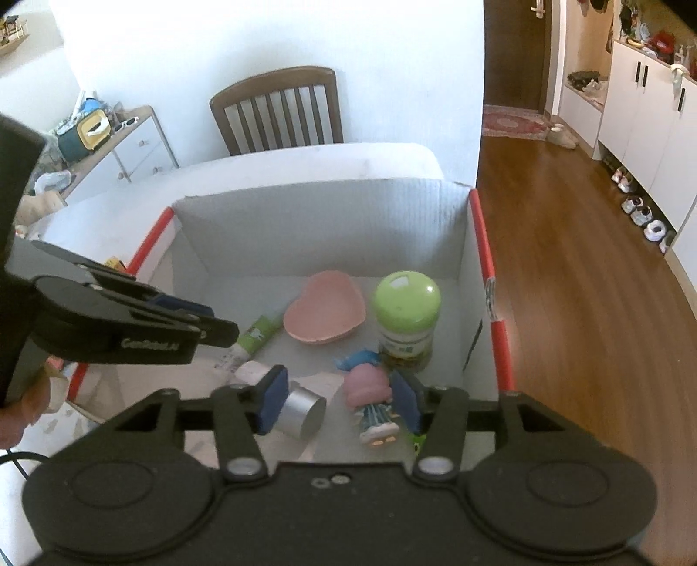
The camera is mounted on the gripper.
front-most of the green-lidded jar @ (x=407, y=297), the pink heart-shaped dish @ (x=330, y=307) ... The green-lidded jar
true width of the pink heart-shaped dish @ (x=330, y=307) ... 7.2 cm
